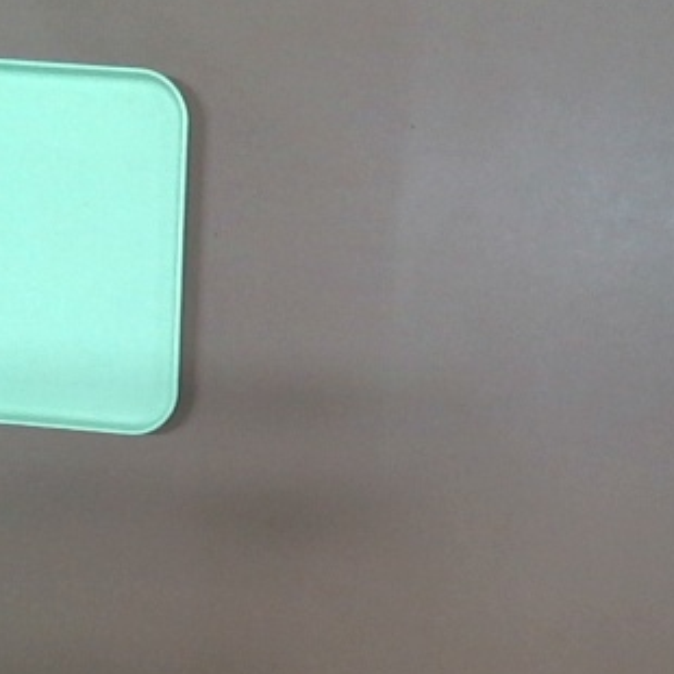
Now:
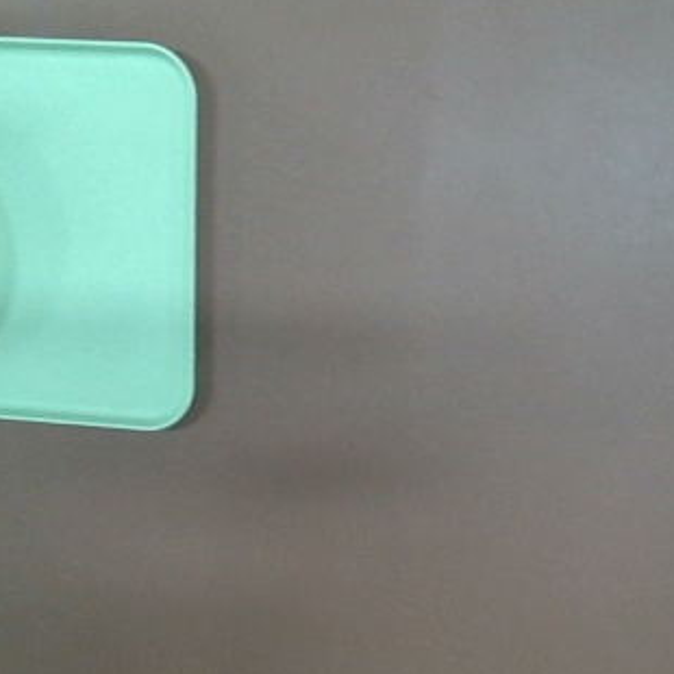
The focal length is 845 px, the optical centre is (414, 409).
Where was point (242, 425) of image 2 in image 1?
[223, 433]
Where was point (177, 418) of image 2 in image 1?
[159, 424]
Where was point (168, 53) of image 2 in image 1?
[161, 78]
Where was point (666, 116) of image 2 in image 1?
[624, 147]
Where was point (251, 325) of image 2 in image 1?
[233, 337]
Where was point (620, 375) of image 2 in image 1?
[583, 387]
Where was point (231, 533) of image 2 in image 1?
[210, 539]
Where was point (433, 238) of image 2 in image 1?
[408, 256]
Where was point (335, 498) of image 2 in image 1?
[312, 505]
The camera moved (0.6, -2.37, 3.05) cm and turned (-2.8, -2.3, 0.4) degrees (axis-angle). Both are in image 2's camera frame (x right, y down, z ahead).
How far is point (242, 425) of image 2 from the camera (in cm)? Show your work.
Match in image 1: (223, 433)
Lens distortion: small
Without the rotation = (223, 433) rotated by (2.8, 2.3, -0.4) degrees = (258, 393)
Disparity in y = 393 - 425 = -32 px
Pixels from centre = 393 - 409 = -16 px
Depth = (focal length · move down - pixels from centre · move ahead) / disparity = (845 · (-2.37) - (-16) · 3.05) / (-32) = (-2002.65 - (-48.8)) / (-32) = -1953.85 / (-32) = 61.1 cm
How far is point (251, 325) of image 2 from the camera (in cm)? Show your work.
Match in image 1: (233, 337)
Lens distortion: small
Without the rotation = (233, 337) rotated by (2.8, 2.3, -0.4) degrees = (267, 297)
Disparity in y = 297 - 325 = -28 px
Pixels from centre = 297 - 409 = -112 px
Depth = (focal length · move down - pixels from centre · move ahead) / disparity = (845 · (-2.37) - (-112) · 3.05) / (-28) = (-2002.65 - (-341.6)) / (-28) = -1661.05 / (-28) = 59.3 cm
